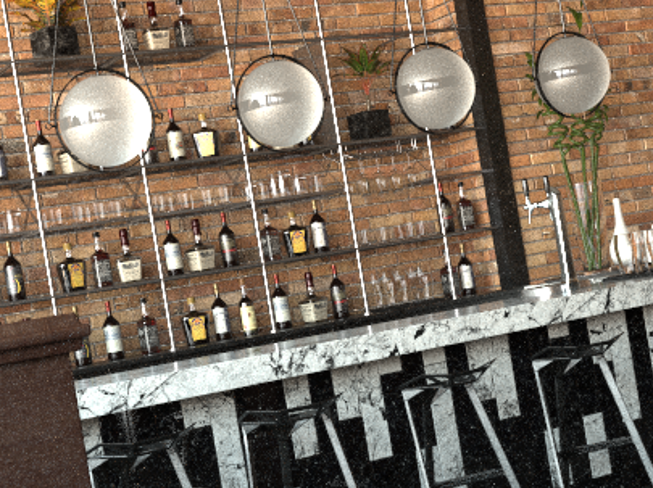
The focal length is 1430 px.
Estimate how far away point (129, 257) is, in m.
7.131
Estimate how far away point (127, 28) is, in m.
7.247
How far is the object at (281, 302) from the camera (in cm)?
760.9
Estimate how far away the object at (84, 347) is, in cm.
703.2
